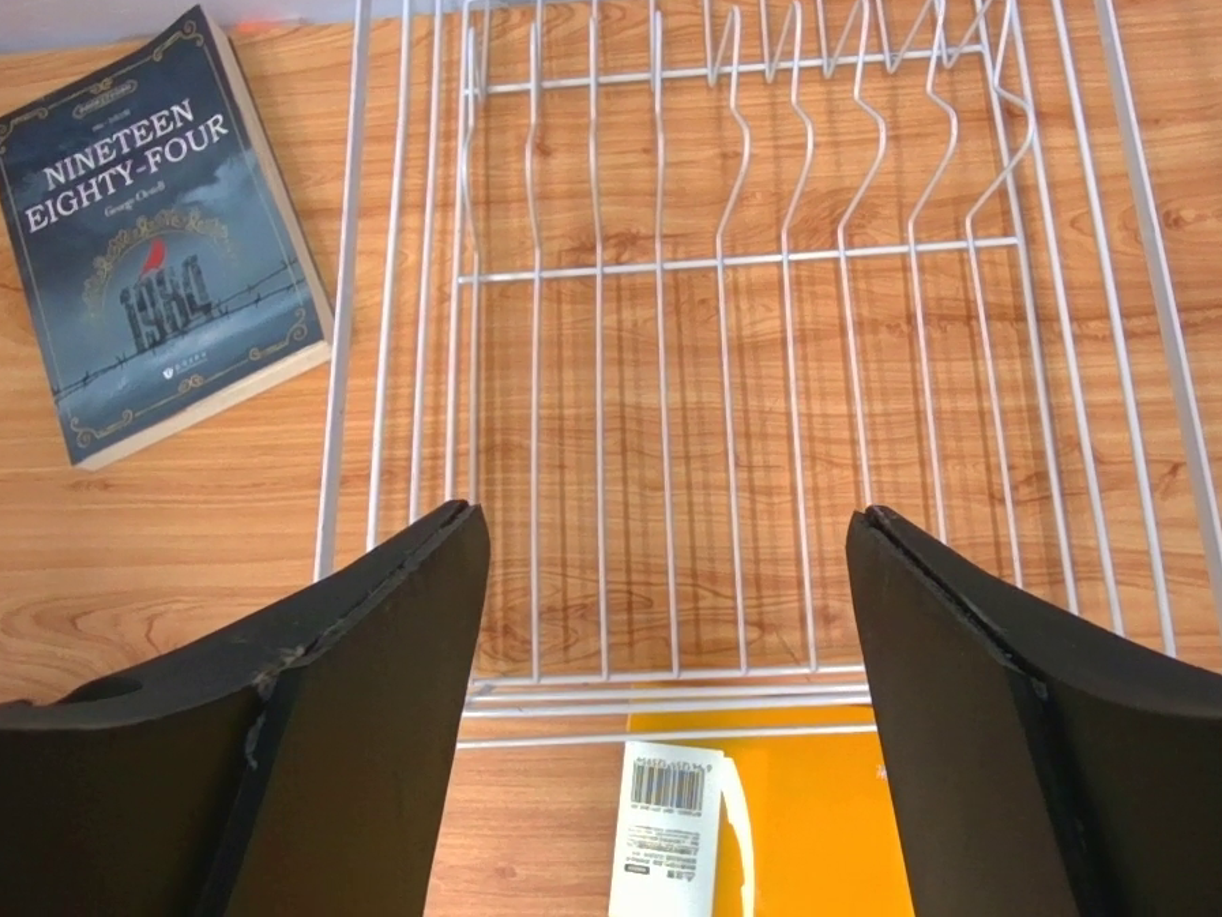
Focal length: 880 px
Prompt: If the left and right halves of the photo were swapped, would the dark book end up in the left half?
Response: no

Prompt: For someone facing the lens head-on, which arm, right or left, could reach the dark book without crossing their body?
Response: right

